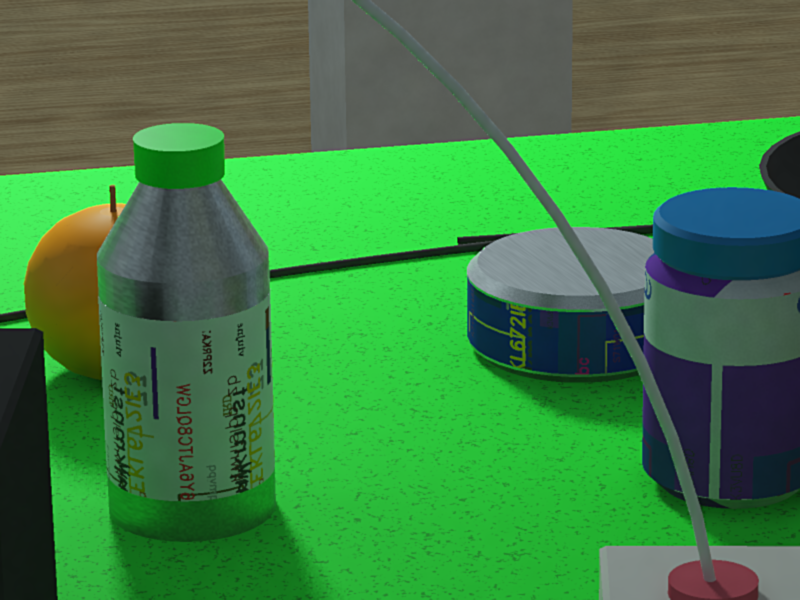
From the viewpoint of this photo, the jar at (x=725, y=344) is 4 ft away.
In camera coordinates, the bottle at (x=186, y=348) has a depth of 3 ft.
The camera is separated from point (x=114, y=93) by 13 ft.
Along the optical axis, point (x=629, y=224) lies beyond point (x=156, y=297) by 1 ft.
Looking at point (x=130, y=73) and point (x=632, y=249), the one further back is point (x=130, y=73).
